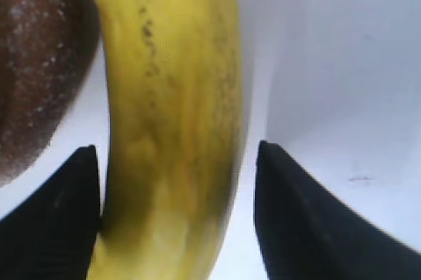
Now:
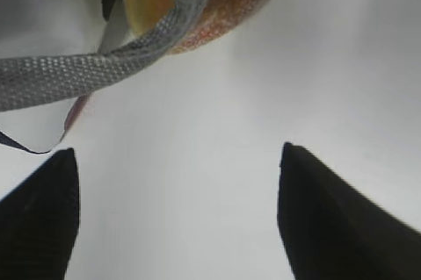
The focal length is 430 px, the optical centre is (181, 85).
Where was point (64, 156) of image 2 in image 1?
on the gripper
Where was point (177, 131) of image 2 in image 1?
out of view
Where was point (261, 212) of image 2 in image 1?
out of view
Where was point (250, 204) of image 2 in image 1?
out of view
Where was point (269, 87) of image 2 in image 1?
hidden
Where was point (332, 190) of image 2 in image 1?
on the gripper
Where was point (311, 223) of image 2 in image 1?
on the gripper
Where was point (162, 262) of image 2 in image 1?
out of view
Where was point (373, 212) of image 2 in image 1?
on the gripper
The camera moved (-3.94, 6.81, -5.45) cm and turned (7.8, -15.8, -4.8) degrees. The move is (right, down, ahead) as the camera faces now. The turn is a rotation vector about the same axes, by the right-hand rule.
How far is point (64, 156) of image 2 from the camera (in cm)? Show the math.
In image 1: it moves with the camera, so can't triangulate
Depth by eye ~ 10.9 cm
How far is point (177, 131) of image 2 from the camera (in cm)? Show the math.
In image 1: out of view, so can't triangulate
Depth by eye ~ 24.3 cm
